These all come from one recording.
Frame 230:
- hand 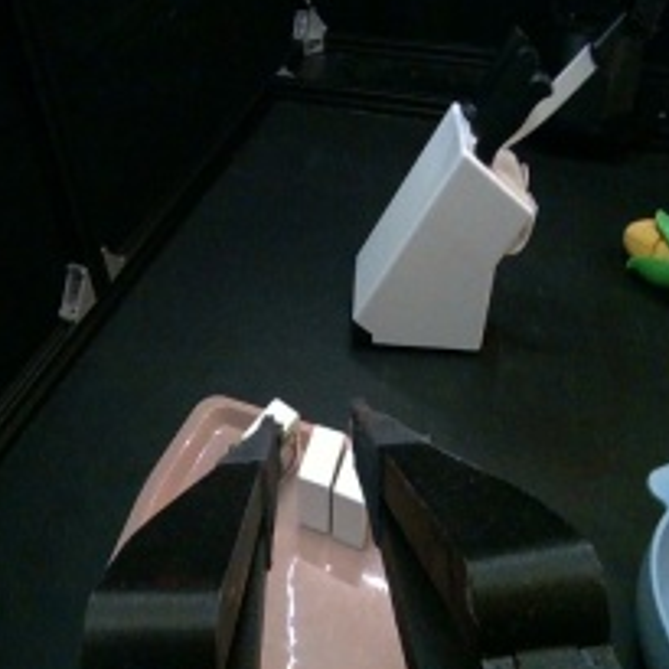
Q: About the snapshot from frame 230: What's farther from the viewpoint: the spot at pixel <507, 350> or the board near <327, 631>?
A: the spot at pixel <507, 350>
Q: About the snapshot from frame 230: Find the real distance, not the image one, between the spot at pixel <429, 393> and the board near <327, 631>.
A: about 7.2 in
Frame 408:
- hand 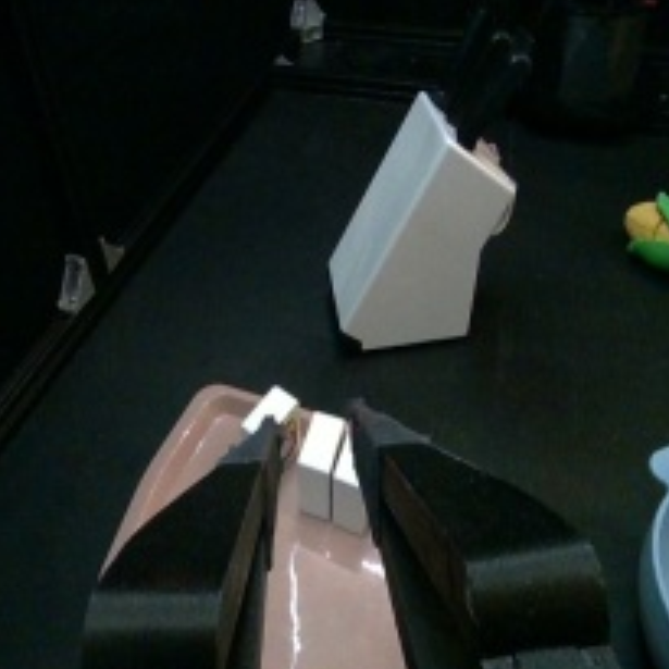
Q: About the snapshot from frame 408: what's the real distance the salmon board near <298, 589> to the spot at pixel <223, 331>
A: about 8.3 in
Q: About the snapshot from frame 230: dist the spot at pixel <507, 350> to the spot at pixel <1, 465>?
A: about 17.4 in
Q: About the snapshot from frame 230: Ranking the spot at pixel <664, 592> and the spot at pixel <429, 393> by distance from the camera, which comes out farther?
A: the spot at pixel <429, 393>
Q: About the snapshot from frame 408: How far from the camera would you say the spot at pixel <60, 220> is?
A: about 17.6 in
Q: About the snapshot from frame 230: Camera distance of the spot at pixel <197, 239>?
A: about 22.8 in
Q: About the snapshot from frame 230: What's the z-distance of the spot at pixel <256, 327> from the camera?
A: about 19.5 in
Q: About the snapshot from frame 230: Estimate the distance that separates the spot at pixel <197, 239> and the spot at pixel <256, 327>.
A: about 5.4 in
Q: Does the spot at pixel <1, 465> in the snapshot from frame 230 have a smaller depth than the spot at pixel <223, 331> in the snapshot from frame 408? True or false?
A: true
